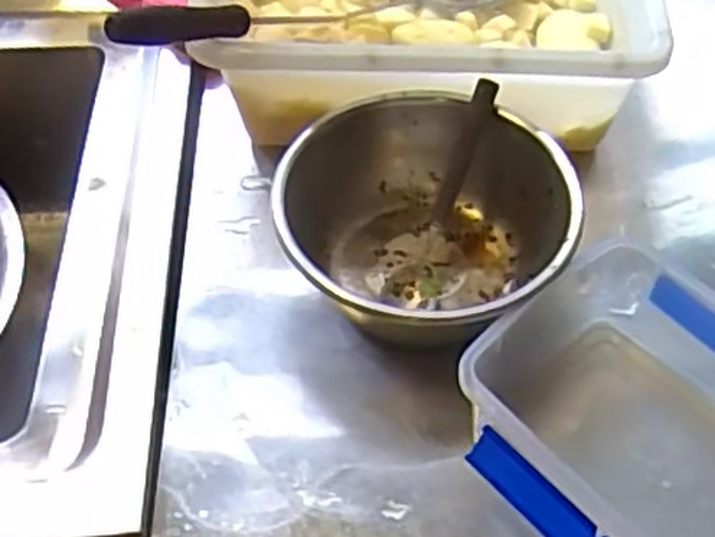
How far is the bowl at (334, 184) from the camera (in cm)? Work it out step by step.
Endpoints: (270, 208), (585, 208)
Actual span ~ 23.4 cm
Span in pixels = 585 - 270 = 315 px
Focal length ~ 880 px
Depth = focal length * actual span / span in pixels = 880 * 23.4 / 315 = 65.4 cm
